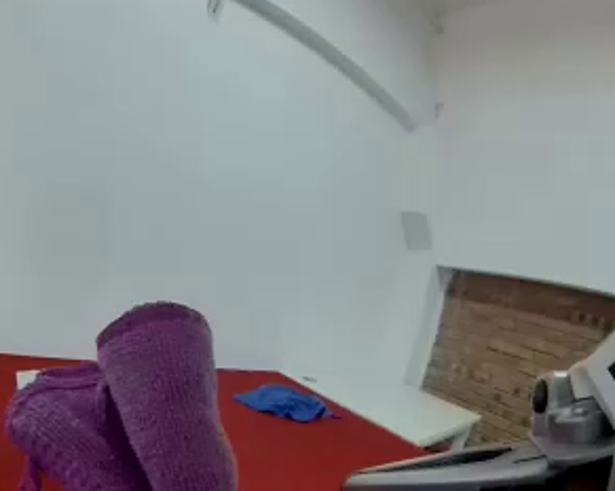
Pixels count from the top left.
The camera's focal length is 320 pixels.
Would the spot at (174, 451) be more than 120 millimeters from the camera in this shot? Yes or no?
no

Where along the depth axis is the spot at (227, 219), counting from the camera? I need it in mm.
The depth is 1090 millimeters.

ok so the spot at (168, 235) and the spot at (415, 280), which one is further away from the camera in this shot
The spot at (415, 280) is the farther one.

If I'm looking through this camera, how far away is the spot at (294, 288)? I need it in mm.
1321 millimeters from the camera.

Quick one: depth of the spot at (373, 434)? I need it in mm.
The spot at (373, 434) sits about 857 millimeters away.

